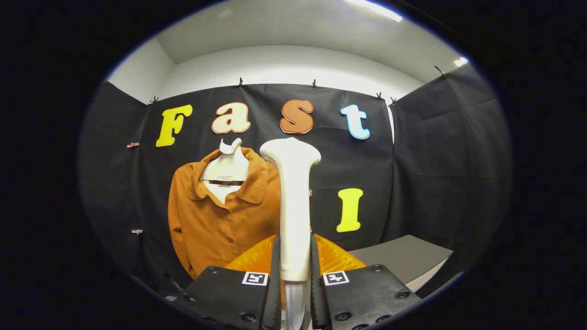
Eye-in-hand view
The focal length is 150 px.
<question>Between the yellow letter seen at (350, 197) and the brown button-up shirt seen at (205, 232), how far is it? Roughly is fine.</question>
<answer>766 millimetres.</answer>
